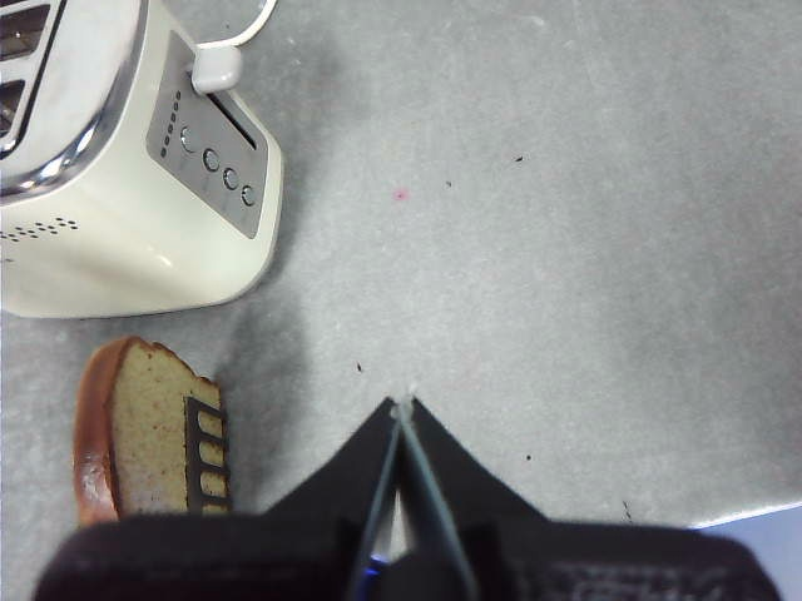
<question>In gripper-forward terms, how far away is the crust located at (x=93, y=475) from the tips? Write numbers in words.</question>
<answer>Four inches.</answer>
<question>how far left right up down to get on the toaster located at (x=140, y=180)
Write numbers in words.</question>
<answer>Left by five inches, up by one inch.</answer>
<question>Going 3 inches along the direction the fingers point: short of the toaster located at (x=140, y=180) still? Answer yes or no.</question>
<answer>Yes.</answer>
